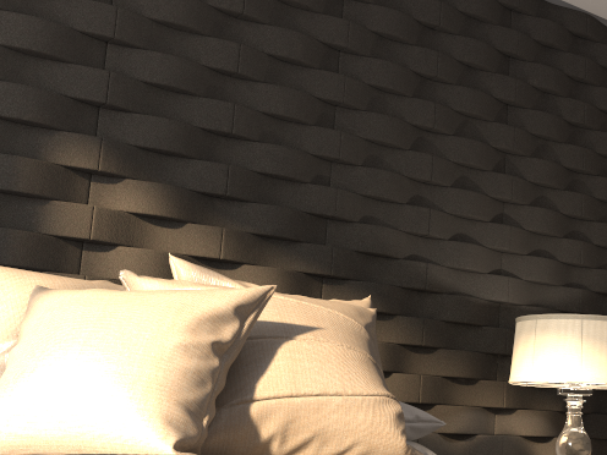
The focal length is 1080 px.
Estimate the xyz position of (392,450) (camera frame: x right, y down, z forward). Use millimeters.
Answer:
(192, 488, 2375)

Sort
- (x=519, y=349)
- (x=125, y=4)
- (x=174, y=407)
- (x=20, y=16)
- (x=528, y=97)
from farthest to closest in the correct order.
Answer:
(x=528, y=97), (x=519, y=349), (x=125, y=4), (x=20, y=16), (x=174, y=407)

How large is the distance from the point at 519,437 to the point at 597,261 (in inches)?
33.4

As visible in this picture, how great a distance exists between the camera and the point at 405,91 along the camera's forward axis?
390 cm

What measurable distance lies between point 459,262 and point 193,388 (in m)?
1.99

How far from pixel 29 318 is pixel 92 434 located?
0.36 meters

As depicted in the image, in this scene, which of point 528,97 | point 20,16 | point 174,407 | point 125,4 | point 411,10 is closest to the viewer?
point 174,407

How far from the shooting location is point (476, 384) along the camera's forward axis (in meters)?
3.94

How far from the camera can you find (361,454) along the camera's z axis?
92.6 inches

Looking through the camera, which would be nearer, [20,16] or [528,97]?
[20,16]

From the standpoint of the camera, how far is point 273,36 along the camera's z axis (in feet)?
11.9

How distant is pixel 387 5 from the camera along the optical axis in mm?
3934

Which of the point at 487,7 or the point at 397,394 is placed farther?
the point at 487,7

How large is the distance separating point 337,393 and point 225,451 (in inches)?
10.4

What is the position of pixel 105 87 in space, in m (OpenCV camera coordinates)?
(-0.55, -0.41, 3.29)

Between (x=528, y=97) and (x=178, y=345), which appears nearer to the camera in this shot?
(x=178, y=345)

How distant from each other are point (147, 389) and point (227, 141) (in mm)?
1582

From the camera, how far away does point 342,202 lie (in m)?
3.69

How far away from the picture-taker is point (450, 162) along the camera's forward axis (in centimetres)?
399

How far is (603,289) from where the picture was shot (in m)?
4.34

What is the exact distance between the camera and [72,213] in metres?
3.21

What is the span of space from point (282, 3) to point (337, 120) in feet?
1.41

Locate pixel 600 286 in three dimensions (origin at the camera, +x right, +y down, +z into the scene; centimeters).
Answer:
(122, 25, 434)
